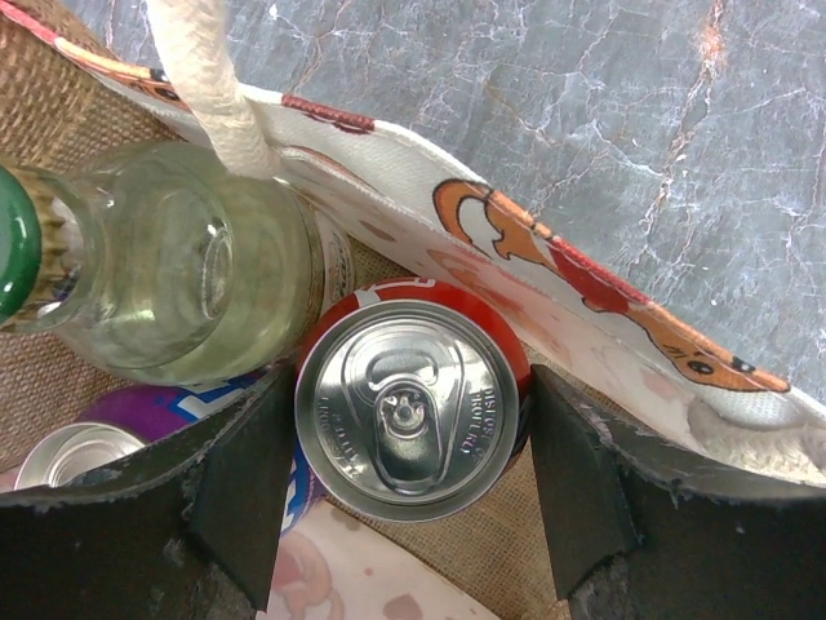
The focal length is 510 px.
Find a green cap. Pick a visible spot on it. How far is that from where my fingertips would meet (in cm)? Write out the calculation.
Where the fingertips would meet: pixel (412, 374), depth ≈ 14.9 cm
Green cap: pixel (21, 242), depth ≈ 7.0 cm
Ahead = object depth − fingertip depth = 7.0 − 14.9 = -7.9 cm
Right of the fingertips ≈ -5.4 cm
Down from the fingertips ≈ -2.9 cm
Distance = √(ahead² + right² + down²) = √((-7.9)² + (-5.4)² + (-2.9)²) = 10.0 cm
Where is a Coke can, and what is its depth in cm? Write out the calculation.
Pixel: (414, 375)
Opposite edges: (402, 521), (421, 278)
Apparent span = √((421 − 402)² + (521 − 278)²) = 244 px
True span ≈ 5.9 cm
Depth = focal length × true span ÷ apparent span = 510 × 5.9 ÷ 244 = 12.3 cm
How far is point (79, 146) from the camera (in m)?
0.11
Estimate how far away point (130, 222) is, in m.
0.10
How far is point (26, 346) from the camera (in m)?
0.13
